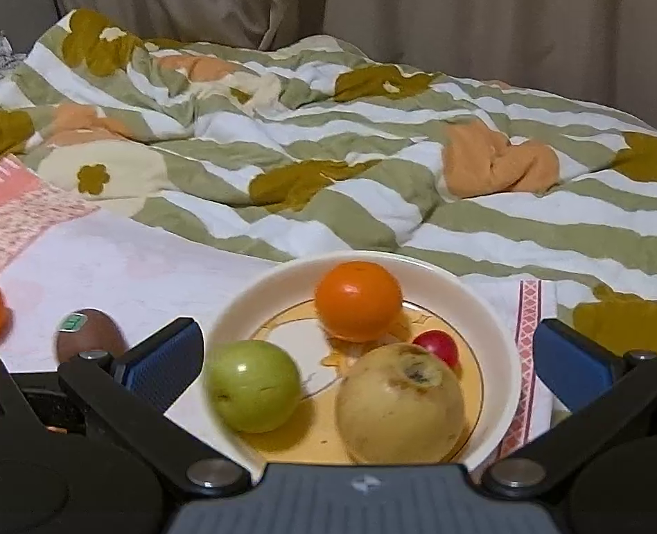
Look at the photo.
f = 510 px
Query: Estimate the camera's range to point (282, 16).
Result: Maybe 51.0 in.
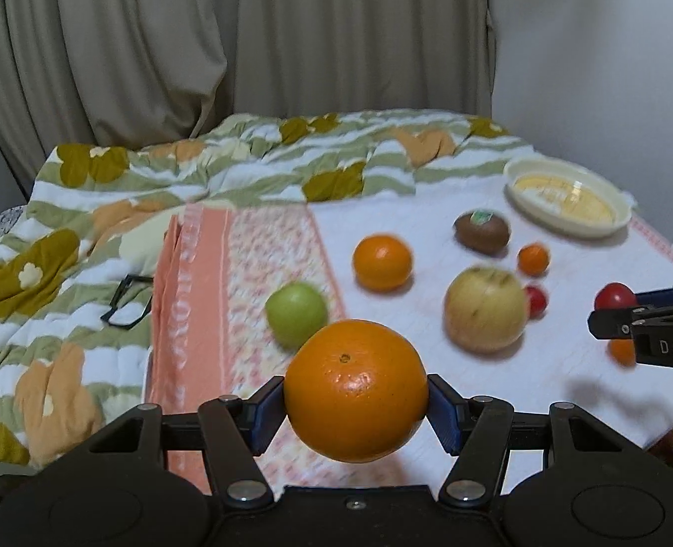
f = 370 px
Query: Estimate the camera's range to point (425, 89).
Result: Maybe 58.9 in.
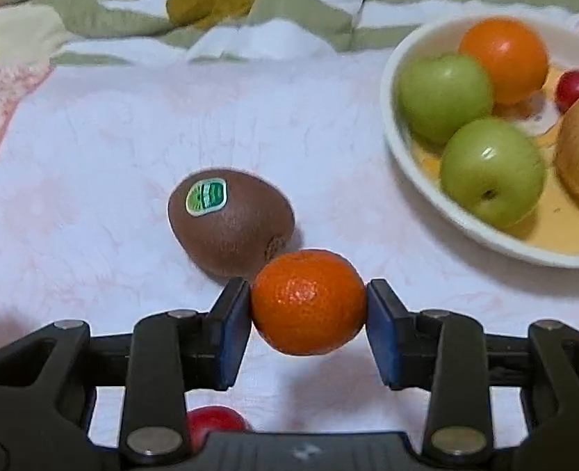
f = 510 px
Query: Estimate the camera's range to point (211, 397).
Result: Maybe 8.9 in.
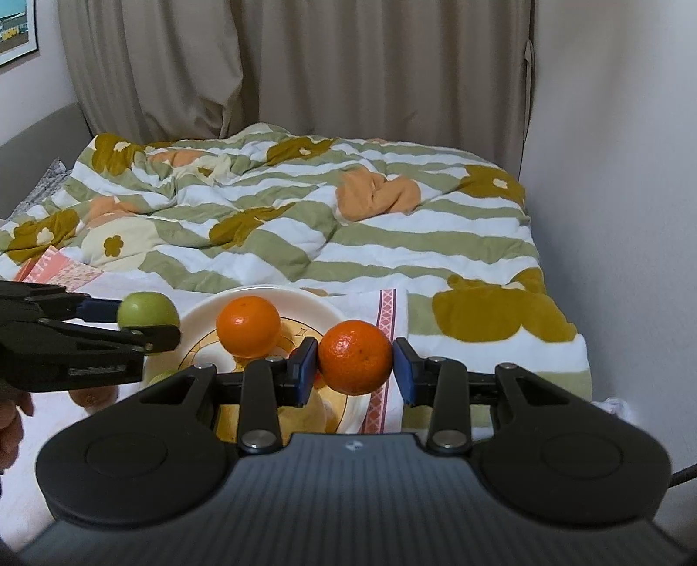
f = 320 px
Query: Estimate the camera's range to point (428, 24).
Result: Maybe 35.6 in.
